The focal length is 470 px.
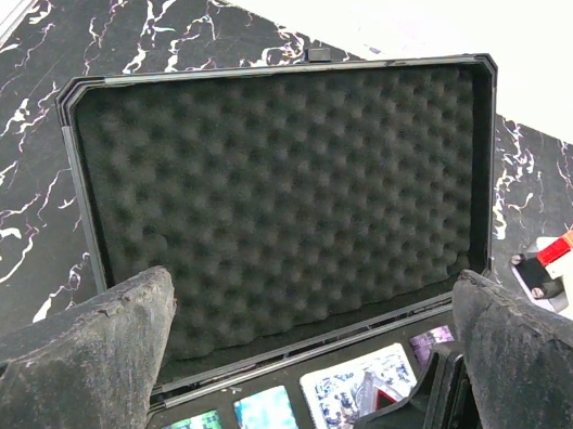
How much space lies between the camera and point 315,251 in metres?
0.374

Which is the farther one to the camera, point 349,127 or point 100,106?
point 349,127

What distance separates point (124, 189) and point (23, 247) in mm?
149

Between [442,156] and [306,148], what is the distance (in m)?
0.134

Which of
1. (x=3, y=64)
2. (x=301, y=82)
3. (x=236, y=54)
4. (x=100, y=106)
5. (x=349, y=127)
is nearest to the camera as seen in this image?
(x=100, y=106)

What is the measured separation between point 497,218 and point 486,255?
5.58 inches

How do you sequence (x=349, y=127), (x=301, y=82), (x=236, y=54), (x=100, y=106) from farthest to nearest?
(x=236, y=54) > (x=349, y=127) > (x=301, y=82) > (x=100, y=106)

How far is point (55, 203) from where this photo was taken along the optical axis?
1.382 ft

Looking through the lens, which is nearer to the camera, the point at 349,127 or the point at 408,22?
the point at 349,127

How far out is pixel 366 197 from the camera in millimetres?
384

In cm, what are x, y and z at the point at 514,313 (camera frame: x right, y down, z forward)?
(5.1, 2.2, 10.1)

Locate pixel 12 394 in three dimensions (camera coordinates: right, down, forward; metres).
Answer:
(-0.042, 0.028, 0.074)

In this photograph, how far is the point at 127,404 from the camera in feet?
0.378

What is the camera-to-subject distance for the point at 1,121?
443 millimetres

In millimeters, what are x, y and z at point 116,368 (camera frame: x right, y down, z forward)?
(-39, 36, 109)

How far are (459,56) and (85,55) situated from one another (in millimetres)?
371

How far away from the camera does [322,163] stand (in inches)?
14.25

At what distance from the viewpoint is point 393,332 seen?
388 millimetres

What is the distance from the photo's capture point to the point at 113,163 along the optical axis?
0.992 ft

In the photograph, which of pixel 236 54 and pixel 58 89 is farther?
pixel 236 54

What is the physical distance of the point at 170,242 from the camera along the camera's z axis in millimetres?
328

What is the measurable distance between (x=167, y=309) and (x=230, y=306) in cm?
20.9

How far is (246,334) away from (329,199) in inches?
4.79
